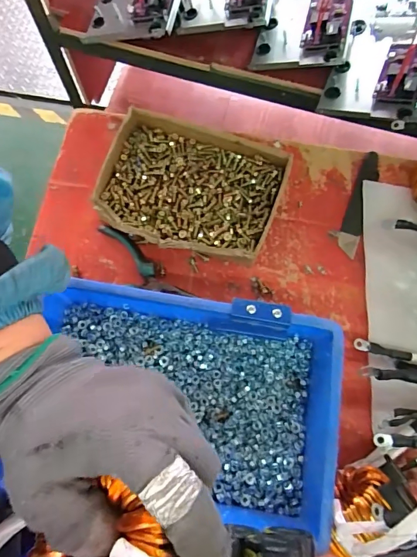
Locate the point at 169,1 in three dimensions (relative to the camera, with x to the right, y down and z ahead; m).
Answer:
(-0.074, -0.526, 0.751)

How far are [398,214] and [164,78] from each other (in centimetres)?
116.9

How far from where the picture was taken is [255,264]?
48.6 cm

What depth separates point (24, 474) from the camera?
0.578ft

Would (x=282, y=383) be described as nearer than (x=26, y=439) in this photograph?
No

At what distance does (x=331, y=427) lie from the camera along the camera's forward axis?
14.06 inches

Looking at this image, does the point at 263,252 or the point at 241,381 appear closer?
the point at 241,381

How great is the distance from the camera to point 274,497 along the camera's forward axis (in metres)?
0.386

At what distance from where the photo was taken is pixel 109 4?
2.666ft

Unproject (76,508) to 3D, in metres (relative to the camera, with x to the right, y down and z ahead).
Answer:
(-0.058, 0.101, 0.174)

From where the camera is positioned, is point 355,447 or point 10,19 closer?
point 355,447

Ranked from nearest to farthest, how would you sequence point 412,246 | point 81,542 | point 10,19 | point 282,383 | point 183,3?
point 81,542, point 282,383, point 412,246, point 183,3, point 10,19

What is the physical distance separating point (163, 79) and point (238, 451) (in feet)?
4.378

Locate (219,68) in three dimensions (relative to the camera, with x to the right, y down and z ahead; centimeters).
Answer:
(2.2, -43.4, 81.8)

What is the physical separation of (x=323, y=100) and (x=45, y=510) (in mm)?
809

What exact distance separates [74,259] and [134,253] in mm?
79

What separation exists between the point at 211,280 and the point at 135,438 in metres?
0.319

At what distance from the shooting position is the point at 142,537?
170mm

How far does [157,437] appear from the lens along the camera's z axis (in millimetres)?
183

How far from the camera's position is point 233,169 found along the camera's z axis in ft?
1.651

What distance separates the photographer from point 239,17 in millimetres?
774

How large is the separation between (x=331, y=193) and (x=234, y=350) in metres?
0.248

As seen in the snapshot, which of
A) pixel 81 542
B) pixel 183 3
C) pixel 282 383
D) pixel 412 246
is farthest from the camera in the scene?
pixel 183 3
